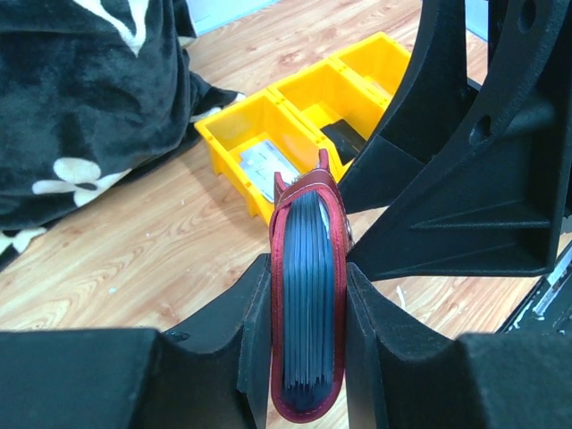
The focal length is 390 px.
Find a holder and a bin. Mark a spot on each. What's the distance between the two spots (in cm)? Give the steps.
Holder: at (307, 269), depth ≈ 12.2 cm
Bin: at (236, 144), depth ≈ 58.3 cm
Offset across the image ≈ 17.3 cm
Depth offset = 58.3 - 12.2 = 46.1 cm
Distance = sqrt(offset across the image^2 + depth offset^2) = sqrt(17.3^2 + 46.1^2) = 49.2 cm
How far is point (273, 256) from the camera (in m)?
0.13
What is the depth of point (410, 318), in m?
0.09
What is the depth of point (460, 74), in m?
0.17
